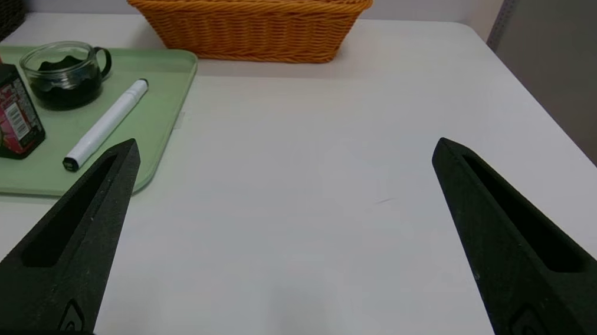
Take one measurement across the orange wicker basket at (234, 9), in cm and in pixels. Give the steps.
Real size ≈ 25.5 cm
Edges: (138, 9), (361, 11)
Size in the image = √((361 − 138)² + (11 − 9)²) = 223 px
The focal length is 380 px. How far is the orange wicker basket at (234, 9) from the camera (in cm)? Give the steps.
Depth = focal length × real size ÷ size in the image = 380 × 25.5 ÷ 223 = 43.5 cm
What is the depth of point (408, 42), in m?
0.552
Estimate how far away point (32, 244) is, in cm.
7.7
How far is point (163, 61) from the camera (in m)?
0.502
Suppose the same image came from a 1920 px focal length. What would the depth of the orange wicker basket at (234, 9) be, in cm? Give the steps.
Depth = focal length × real size ÷ size in the image = 1920 × 25.5 ÷ 223 = 219.6 cm
